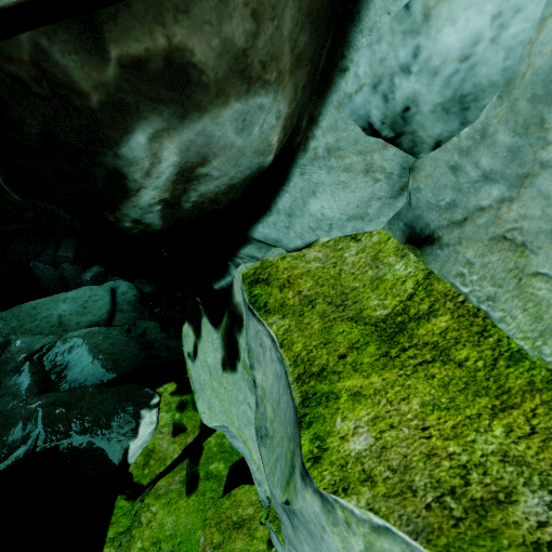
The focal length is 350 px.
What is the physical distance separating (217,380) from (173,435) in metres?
4.79

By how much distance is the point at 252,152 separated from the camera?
1044mm

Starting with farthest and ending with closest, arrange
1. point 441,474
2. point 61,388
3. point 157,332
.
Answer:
point 157,332 → point 61,388 → point 441,474

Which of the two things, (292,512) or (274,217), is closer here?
(292,512)

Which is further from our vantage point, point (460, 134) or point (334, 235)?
point (334, 235)

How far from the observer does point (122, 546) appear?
5162mm

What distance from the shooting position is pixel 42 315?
11.8 metres

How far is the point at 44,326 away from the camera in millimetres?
11329

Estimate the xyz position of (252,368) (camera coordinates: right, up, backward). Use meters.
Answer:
(-0.12, -0.46, -1.68)

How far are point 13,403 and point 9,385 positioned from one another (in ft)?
2.67

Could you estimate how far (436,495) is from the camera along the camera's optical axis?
761mm

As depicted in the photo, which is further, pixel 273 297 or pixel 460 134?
pixel 273 297

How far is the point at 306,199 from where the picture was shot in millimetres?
1502

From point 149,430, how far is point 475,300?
7493mm

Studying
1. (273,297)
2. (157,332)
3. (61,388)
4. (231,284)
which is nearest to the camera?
(273,297)

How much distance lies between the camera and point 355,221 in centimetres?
150

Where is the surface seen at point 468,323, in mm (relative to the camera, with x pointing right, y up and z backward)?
(554, -141, -1055)

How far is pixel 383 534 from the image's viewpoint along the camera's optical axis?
0.75 meters

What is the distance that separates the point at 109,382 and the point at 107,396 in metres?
0.53

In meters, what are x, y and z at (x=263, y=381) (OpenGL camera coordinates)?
(-0.06, -0.49, -1.58)

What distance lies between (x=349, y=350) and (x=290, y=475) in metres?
0.50

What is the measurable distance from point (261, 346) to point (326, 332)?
0.38 metres

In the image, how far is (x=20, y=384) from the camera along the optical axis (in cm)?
886
